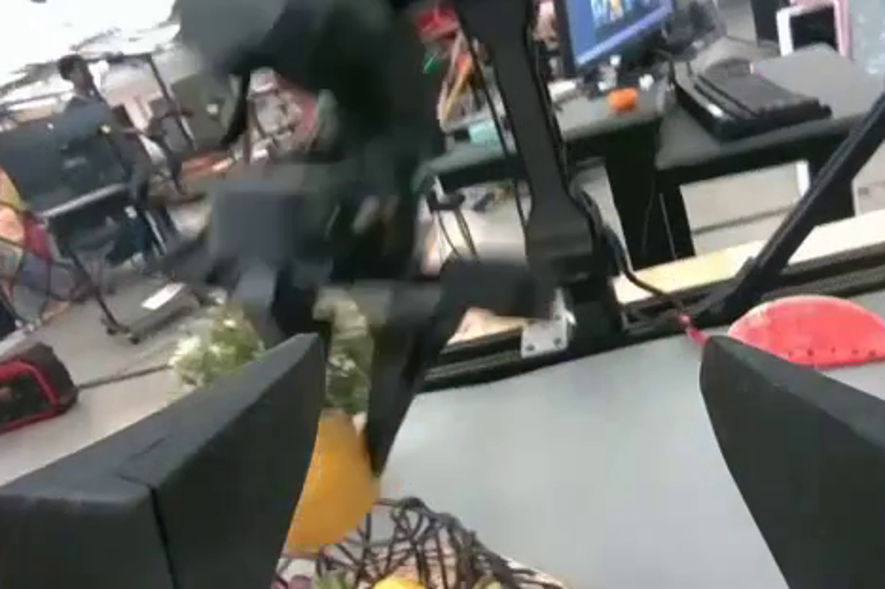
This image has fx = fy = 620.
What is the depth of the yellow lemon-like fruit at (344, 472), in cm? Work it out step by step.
True size ≈ 4.8 cm
Endpoints: (325, 544), (356, 431)
Apparent size = √((356 - 325)² + (544 - 431)²) = 117 px
Depth = focal length × true size / apparent size = 620 × 4.8 / 117 = 25.4 cm
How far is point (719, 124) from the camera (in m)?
0.953
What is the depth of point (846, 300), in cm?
53.4
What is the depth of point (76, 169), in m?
3.622
